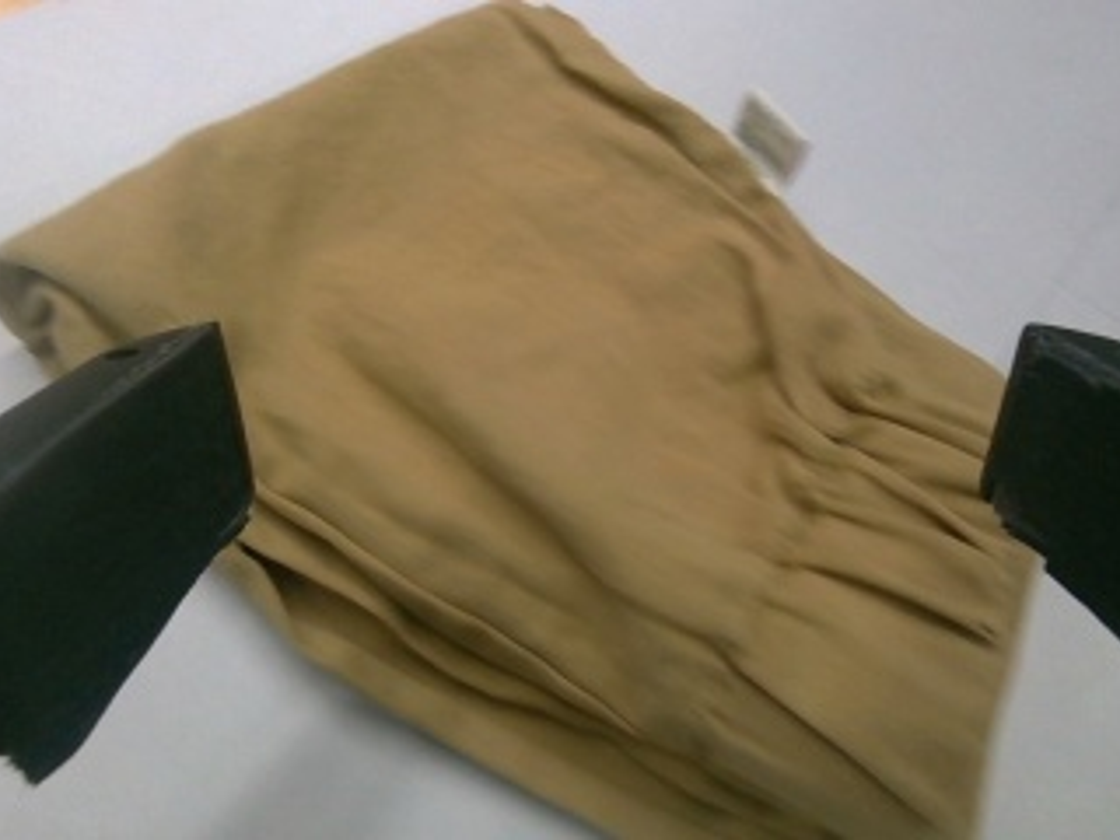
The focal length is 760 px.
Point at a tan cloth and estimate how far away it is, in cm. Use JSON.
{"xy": [624, 537], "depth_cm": 13.6}
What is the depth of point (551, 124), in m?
0.224
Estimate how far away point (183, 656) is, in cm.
14.6
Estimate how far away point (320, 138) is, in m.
0.199
